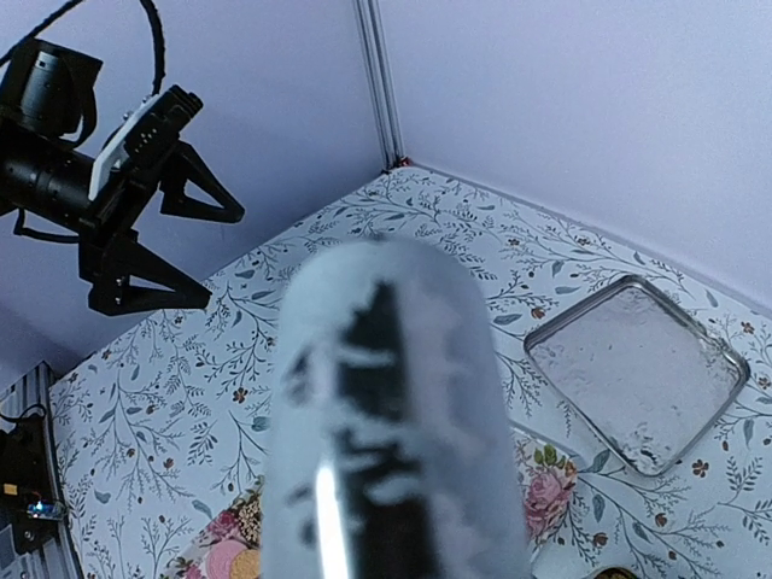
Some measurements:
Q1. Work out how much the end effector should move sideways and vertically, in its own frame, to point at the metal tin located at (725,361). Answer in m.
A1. 0.338 right, then 0.112 down

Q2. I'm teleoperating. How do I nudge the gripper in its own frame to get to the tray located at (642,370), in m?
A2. 0.240 right, then 0.125 down, then 0.203 forward

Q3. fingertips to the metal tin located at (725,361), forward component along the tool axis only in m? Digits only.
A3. 0.186

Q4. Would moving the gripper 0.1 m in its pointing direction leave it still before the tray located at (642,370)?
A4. Yes.

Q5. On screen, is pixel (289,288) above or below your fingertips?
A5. Above.

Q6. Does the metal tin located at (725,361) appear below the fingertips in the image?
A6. No.

